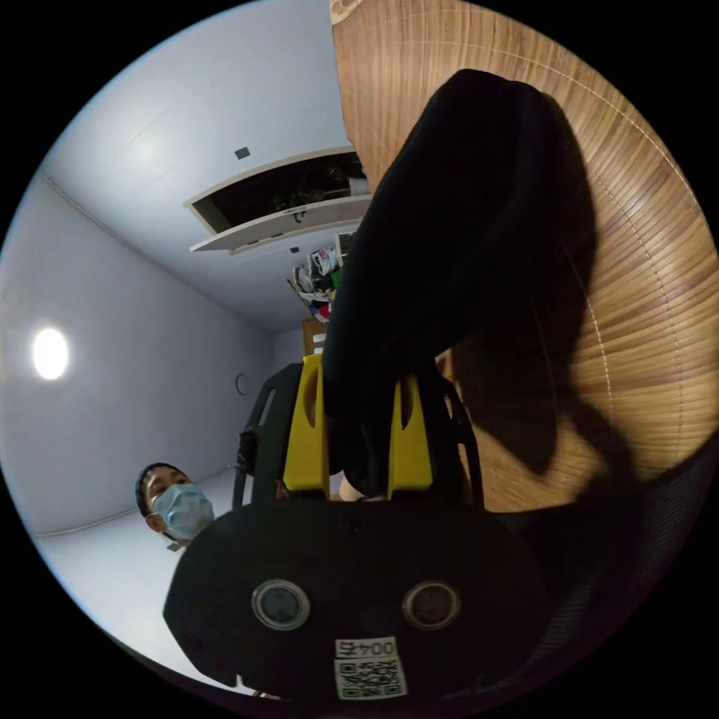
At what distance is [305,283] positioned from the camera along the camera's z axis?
102.33 inches

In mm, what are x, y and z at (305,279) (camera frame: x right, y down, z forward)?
(-738, -1122, 2551)

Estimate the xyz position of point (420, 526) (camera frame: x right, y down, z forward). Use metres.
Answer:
(0.015, 0.042, 0.043)

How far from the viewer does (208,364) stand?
9.837 feet

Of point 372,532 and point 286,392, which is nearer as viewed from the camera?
point 372,532

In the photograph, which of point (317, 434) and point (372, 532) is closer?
point (372, 532)

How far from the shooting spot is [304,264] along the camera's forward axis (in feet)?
8.837

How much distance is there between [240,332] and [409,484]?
4.756 m

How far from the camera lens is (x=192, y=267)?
2130mm

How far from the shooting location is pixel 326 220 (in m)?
1.846

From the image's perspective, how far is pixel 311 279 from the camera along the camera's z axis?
8.200 ft

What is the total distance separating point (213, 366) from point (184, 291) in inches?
53.16

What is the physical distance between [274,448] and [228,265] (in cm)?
323.0

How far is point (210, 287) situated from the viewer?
107.61 inches

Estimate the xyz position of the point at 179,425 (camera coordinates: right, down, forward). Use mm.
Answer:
(-2531, 827, 2175)

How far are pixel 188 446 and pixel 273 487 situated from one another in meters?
3.474

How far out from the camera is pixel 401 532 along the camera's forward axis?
42 mm

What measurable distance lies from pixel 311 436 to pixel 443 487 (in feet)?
0.164

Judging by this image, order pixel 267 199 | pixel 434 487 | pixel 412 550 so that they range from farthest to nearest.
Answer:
1. pixel 267 199
2. pixel 434 487
3. pixel 412 550

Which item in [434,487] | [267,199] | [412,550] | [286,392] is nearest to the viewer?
[412,550]

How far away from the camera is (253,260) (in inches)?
94.31

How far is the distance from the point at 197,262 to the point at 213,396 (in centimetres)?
215.6

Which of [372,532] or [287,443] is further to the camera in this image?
[287,443]
